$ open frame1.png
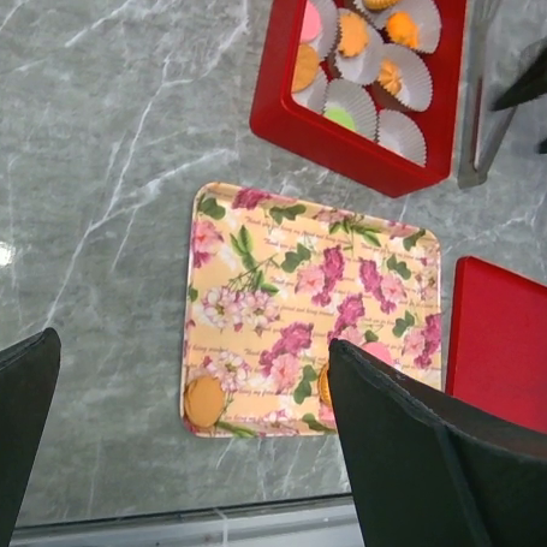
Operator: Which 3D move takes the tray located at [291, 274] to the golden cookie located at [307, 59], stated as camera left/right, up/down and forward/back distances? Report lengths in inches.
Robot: 0.6 right, 8.0 up and 0.0 forward
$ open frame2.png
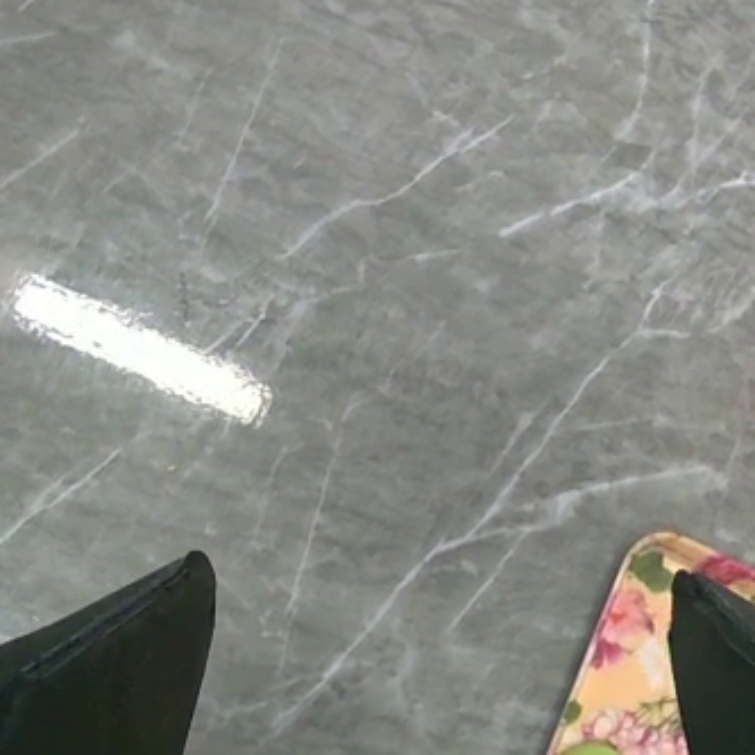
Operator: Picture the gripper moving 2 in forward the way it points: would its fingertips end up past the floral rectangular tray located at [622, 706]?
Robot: No.
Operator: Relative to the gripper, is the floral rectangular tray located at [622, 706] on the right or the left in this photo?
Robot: right
